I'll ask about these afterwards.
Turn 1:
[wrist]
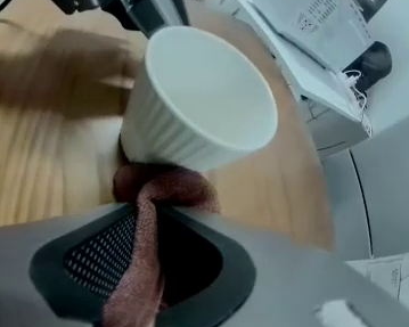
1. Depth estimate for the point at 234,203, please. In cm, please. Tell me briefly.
Estimated at 19.5cm.
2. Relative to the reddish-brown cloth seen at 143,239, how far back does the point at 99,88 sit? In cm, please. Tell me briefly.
The gap is 3.5cm.
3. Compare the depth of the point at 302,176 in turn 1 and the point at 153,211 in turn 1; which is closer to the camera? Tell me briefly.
Should be the point at 153,211 in turn 1.
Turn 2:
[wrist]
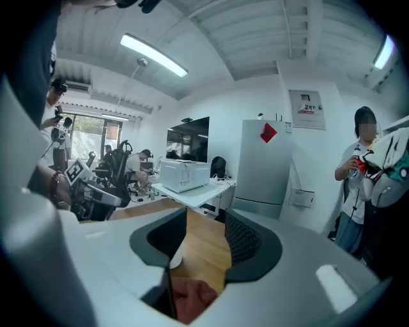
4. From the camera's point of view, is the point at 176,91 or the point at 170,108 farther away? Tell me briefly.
My answer is the point at 170,108.
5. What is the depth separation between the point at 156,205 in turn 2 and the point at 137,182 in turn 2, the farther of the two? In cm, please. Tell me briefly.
It's 144.5cm deeper.
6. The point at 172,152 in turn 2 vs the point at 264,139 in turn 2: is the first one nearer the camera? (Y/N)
N
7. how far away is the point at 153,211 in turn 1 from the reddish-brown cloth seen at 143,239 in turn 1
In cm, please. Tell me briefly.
Roughly 1.9cm.
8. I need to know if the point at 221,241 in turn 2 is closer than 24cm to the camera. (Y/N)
N
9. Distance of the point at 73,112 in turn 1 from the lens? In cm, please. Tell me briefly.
Maybe 11.7cm.
